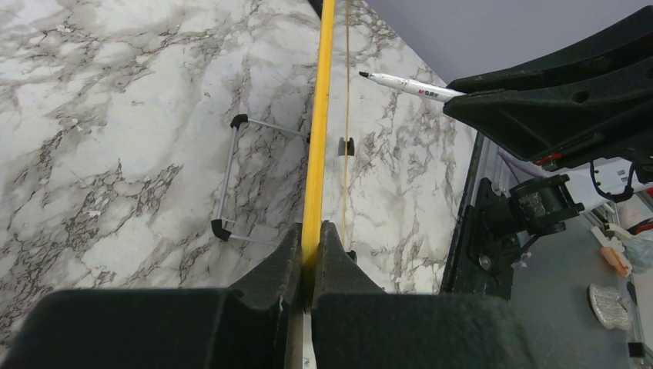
What's the distance to the surface at column 556, row 323 from the camera position? Reply in plain English.
The distance between the lens and the surface at column 556, row 323 is 0.611 m.
Tell me the distance from the camera to the surface at column 393, row 257. Reply in plain English.
The surface at column 393, row 257 sits 0.465 m from the camera.
I'm wondering how far the surface at column 441, row 68 is from the surface at column 414, row 135. Reply in plain English.
Measured point to point, the surface at column 414, row 135 and the surface at column 441, row 68 are 0.261 m apart.
Distance between the surface at column 314, row 192 and the surface at column 556, row 323 please
Reply in plain English.
A string stretched from the surface at column 314, row 192 to the surface at column 556, row 323 would measure 0.693 m.
The surface at column 441, row 68 is it farther from camera than the surface at column 628, row 214? (Y/N)
N
What's the depth to the surface at column 414, row 135? Reply in plain English.
The range from the camera to the surface at column 414, row 135 is 0.602 m.
